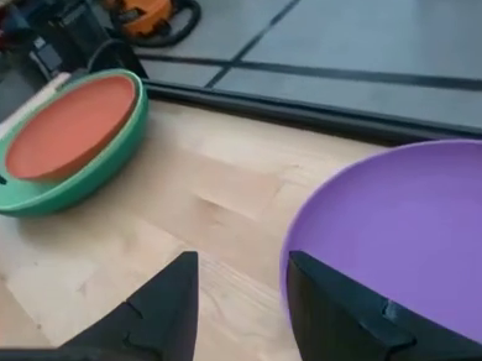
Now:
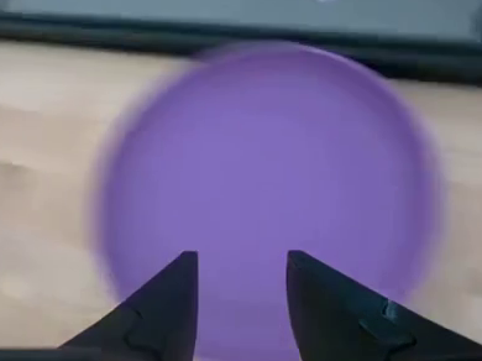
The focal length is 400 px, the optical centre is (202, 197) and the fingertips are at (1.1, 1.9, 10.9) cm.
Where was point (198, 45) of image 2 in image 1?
[402, 134]
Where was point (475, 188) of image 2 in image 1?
out of view
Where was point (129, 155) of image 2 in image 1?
[320, 211]
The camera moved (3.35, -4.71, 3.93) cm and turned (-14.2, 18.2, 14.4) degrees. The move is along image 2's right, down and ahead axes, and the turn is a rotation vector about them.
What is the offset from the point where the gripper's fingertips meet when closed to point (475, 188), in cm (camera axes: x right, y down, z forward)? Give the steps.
In image 1: out of view, so can't triangulate
Depth by eye ≈ 21.5 cm
Right of the camera ≈ 14.9 cm
Down from the camera ≈ -0.5 cm
From the fingertips = (right, down, depth) − fingertips = (14.9, -0.5, 21.5) − (1.1, 1.9, 10.9) = (13.8, -2.4, 10.6) cm
Between the fingers? no
